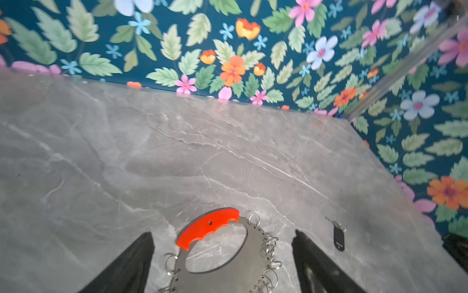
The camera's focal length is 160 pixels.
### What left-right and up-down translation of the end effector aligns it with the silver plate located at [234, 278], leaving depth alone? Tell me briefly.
That's 1.8cm to the right and 18.5cm down.

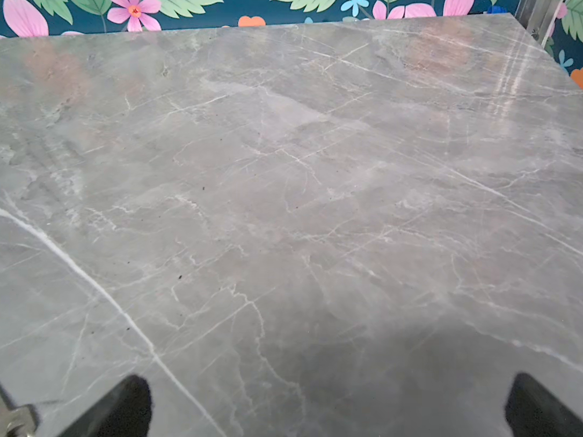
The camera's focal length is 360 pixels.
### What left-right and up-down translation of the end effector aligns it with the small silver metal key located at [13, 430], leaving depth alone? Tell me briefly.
That's 13.0cm to the left and 6.6cm down.

